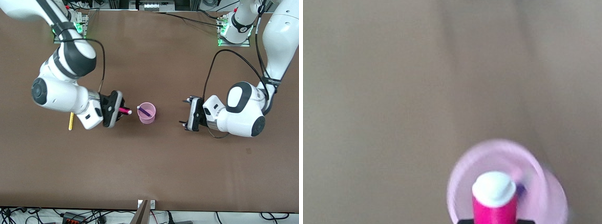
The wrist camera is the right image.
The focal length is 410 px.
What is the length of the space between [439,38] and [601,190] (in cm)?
28.6

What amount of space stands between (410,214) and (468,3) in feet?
0.900

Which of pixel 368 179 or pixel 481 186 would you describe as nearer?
pixel 481 186

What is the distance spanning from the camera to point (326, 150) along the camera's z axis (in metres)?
0.569

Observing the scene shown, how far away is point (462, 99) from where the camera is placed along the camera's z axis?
1.634ft

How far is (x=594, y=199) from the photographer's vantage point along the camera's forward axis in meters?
0.392

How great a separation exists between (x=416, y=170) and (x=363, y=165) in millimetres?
78

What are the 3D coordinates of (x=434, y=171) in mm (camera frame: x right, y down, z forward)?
(-19, 69, 486)

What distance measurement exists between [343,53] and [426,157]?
0.720 ft

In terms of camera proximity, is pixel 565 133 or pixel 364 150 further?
pixel 364 150

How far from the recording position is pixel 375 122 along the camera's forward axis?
54.7 centimetres

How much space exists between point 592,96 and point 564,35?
0.084 meters

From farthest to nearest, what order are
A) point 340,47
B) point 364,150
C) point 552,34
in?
point 340,47 > point 364,150 > point 552,34

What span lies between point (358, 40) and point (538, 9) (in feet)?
0.878

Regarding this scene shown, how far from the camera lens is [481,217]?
0.141m

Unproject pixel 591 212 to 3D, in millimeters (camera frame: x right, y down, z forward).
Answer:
(137, 100, 390)

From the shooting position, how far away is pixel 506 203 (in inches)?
5.43

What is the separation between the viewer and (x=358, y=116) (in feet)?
1.851

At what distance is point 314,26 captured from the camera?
659mm

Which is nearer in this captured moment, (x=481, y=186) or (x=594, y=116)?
(x=481, y=186)

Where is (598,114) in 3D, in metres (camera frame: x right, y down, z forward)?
(0.155, 0.003, 0.415)

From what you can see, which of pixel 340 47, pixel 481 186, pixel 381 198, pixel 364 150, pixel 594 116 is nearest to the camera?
pixel 481 186

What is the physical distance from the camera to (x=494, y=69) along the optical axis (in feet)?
1.609
